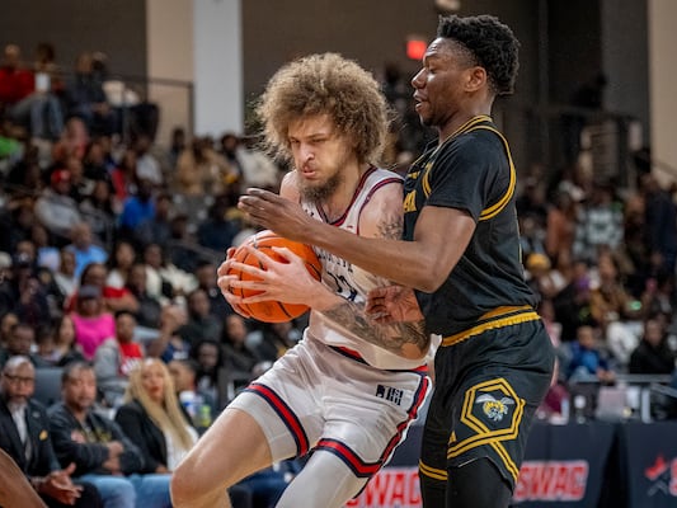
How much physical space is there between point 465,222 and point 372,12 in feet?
57.7

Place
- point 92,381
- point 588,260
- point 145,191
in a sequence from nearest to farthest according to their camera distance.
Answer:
point 92,381 < point 145,191 < point 588,260

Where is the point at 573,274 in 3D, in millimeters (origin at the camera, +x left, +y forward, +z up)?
(-2844, 16648, -254)

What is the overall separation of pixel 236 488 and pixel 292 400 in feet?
13.4

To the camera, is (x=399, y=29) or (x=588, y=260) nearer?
(x=588, y=260)

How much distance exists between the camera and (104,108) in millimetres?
16369

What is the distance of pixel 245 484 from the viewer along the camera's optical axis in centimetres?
910

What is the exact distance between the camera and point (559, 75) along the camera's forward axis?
2336 centimetres

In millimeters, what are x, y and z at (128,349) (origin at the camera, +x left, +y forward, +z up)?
(1729, 11383, -791)

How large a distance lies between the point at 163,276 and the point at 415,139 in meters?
6.10

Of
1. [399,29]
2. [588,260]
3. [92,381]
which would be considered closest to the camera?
[92,381]

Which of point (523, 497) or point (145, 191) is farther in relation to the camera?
point (145, 191)

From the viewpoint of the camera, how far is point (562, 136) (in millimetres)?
22001

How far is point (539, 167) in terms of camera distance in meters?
19.9

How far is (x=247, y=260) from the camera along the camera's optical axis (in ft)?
15.5

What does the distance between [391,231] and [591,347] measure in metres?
9.78

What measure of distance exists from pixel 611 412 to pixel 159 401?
405 cm

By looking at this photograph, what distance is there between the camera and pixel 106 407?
999cm

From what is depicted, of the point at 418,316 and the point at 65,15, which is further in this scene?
the point at 65,15

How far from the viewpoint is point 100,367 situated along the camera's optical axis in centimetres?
1086

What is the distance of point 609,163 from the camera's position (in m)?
22.4

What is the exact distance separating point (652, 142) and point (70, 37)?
31.5ft

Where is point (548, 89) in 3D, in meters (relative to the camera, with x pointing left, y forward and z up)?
(-3.56, 23.36, 2.79)
